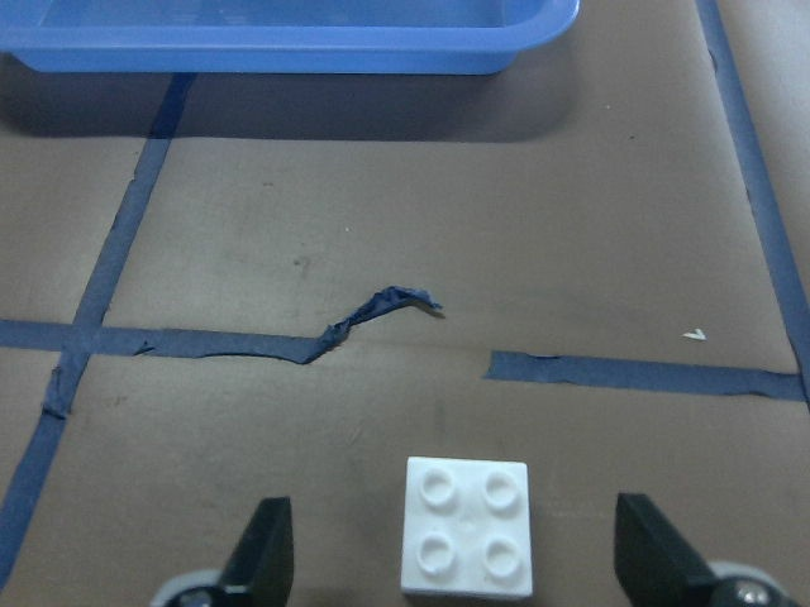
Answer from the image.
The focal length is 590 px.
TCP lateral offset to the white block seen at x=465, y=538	Right 0.002 m
